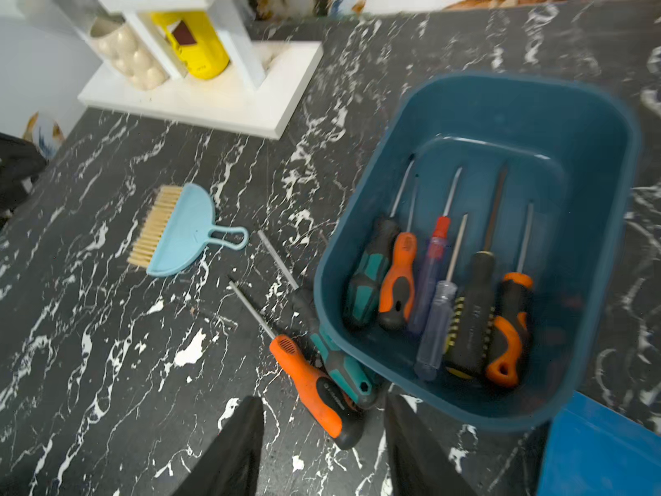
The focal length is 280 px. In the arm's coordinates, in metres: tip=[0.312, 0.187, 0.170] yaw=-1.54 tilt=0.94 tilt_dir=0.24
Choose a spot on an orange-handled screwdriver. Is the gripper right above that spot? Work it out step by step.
Orange-handled screwdriver: pixel (331, 407)
Where the gripper would land: (371, 401)
Gap right in the image ≈ -0.029 m
Gap up in the image ≈ -0.004 m
Image right, in the arm's axes = (cos(yaw), sin(yaw)) = (cos(-1.54), sin(-1.54)) = (0.031, -1.000)
Image up, in the arm's axes = (-sin(yaw), cos(yaw)) = (1.000, 0.031)
Move = gap right · image right + gap up · image up = -0.029 · (0.031, -1.000) + (-0.004) · (1.000, 0.031) = (-0.005, 0.029) m
Goal = tip + move = (0.312, 0.187) + (-0.005, 0.029) = (0.307, 0.216) m
Distance to move = √((-0.005)² + 0.029²) = 0.029 m
Lined up (within 0.02 m)? 0.029 ≥ 0.02, so no
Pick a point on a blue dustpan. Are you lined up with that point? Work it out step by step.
Blue dustpan: pixel (185, 238)
Where the gripper would land: (371, 401)
Gap right in the image ≈ -0.223 m
Gap up in the image ≈ 0.166 m
Image right, in the arm's axes = (cos(yaw), sin(yaw)) = (cos(-1.54), sin(-1.54)) = (0.031, -1.000)
Image up, in the arm's axes = (-sin(yaw), cos(yaw)) = (1.000, 0.031)
Move = gap right · image right + gap up · image up = -0.223 · (0.031, -1.000) + 0.166 · (1.000, 0.031) = (0.159, 0.228) m
Goal = tip + move = (0.312, 0.187) + (0.159, 0.228) = (0.471, 0.415) m
Distance to move = √(0.159² + 0.228²) = 0.278 m
Lined up (within 0.02 m)? 0.278 ≥ 0.02, so no
